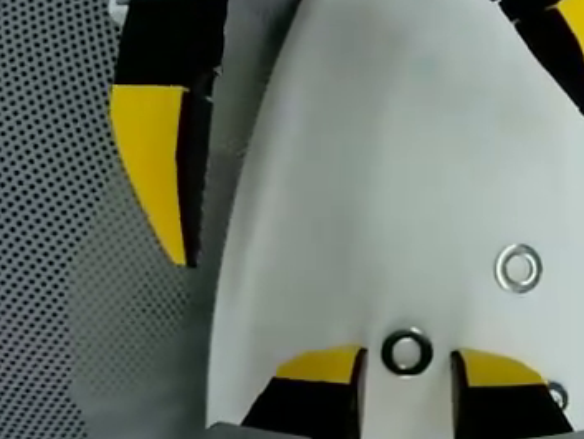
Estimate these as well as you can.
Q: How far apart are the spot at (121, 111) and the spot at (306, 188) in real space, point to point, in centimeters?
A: around 8.6cm
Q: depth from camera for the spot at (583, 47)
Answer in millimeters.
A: around 71mm
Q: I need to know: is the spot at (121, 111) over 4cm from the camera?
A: yes
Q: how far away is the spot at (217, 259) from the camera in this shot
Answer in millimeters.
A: around 163mm
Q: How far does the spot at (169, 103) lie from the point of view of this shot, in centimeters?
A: around 7.5cm
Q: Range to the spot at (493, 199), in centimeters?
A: around 12.1cm
